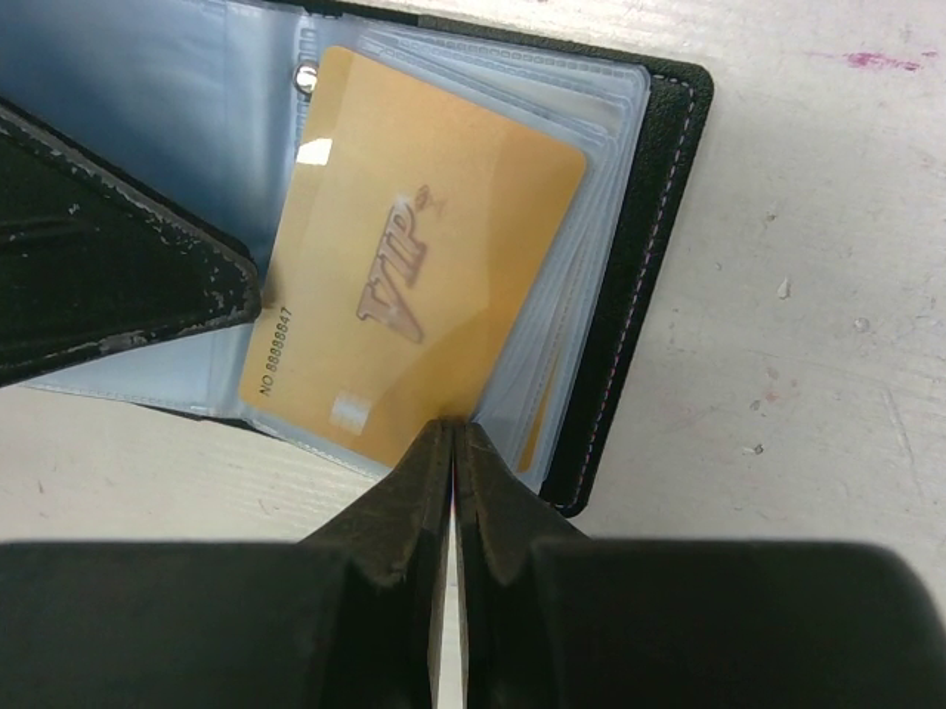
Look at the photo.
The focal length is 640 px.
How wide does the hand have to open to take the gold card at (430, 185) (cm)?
~5.5 cm
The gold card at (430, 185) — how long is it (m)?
~0.083 m
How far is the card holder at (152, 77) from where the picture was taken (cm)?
~13.8 cm
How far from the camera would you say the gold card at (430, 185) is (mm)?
~131 mm
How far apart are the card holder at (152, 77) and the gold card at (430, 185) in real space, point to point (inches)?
~2.6 in
